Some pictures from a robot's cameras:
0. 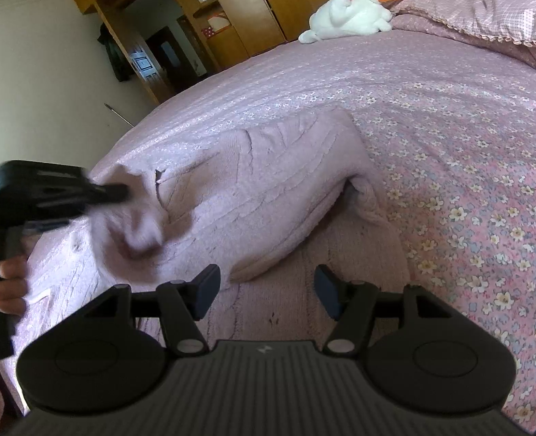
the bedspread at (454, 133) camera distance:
19 cm
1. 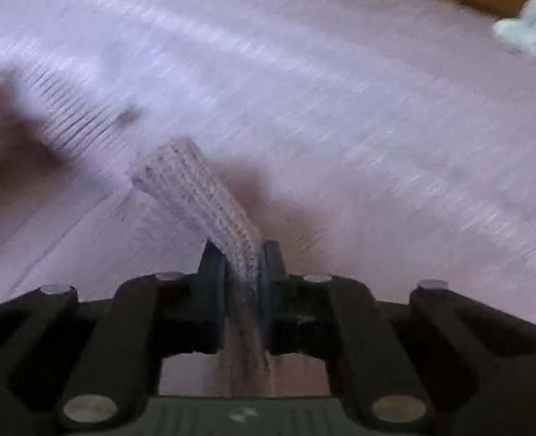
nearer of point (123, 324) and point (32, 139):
point (123, 324)
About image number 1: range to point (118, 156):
32 cm
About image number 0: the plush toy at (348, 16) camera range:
64 cm
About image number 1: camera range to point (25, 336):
7 cm
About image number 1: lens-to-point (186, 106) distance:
41 cm
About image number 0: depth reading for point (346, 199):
18 cm
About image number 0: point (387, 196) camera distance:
18 cm
